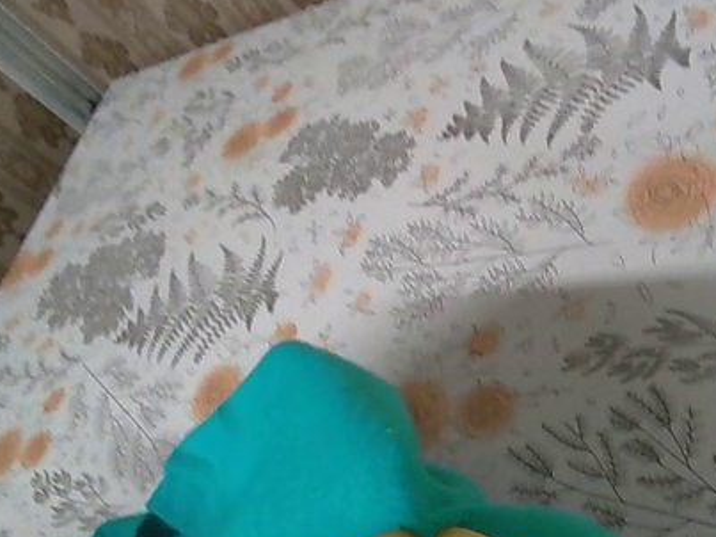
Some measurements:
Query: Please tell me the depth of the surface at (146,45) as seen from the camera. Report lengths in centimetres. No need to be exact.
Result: roughly 79 centimetres
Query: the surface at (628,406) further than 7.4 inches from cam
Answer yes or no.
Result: yes
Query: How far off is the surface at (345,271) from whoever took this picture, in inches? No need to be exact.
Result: roughly 17 inches
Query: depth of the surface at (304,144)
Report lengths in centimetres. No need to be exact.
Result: roughly 54 centimetres
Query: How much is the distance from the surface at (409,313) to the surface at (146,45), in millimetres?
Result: roughly 544 millimetres
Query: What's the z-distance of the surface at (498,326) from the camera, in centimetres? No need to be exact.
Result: roughly 35 centimetres
